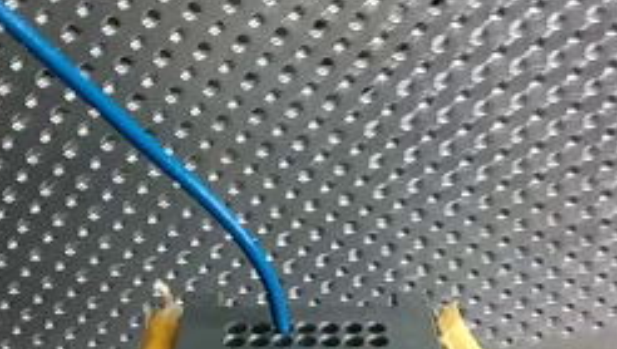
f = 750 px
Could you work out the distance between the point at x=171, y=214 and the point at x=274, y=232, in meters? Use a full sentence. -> distance from the point at x=171, y=214 to the point at x=274, y=232 is roughly 0.060 m
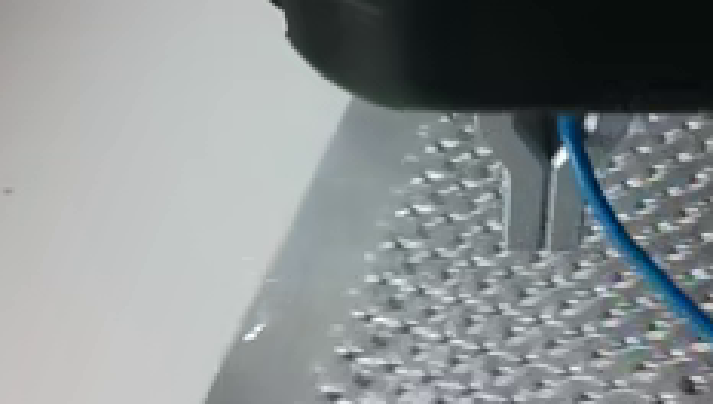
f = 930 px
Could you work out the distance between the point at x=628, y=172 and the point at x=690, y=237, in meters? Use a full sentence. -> distance from the point at x=628, y=172 to the point at x=690, y=237 is roughly 0.045 m
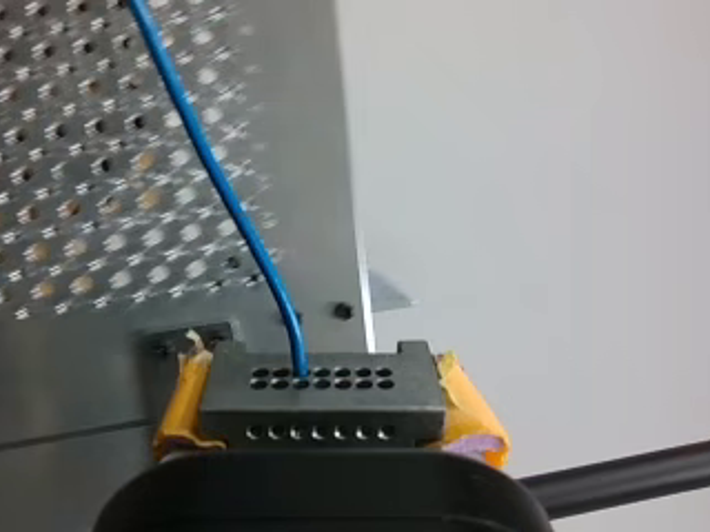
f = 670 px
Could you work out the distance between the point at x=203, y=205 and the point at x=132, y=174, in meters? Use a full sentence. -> distance from the point at x=203, y=205 to the point at x=132, y=174 is roughly 0.040 m
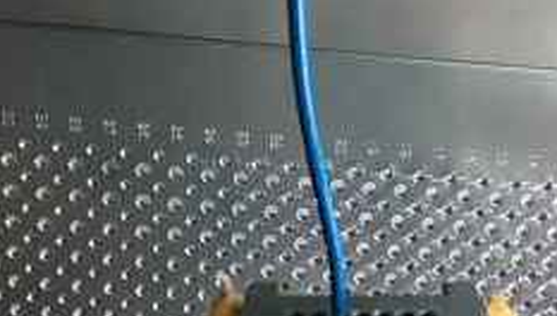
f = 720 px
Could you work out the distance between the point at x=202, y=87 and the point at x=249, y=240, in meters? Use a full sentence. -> distance from the point at x=202, y=87 to the point at x=249, y=240 is roughly 0.099 m
